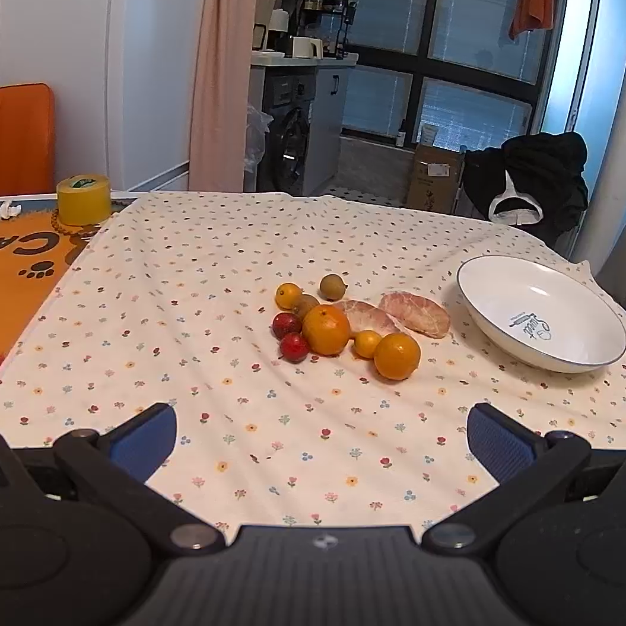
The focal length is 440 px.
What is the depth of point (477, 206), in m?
1.347
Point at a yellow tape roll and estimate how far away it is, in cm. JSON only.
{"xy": [83, 200], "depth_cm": 52.1}
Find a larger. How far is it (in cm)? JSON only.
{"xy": [326, 328], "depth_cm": 36.8}
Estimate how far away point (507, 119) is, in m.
2.591
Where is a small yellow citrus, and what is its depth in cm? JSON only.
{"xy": [367, 343], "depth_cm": 37.6}
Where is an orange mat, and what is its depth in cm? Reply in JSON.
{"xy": [2, 274], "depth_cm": 41.5}
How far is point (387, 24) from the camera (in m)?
2.523
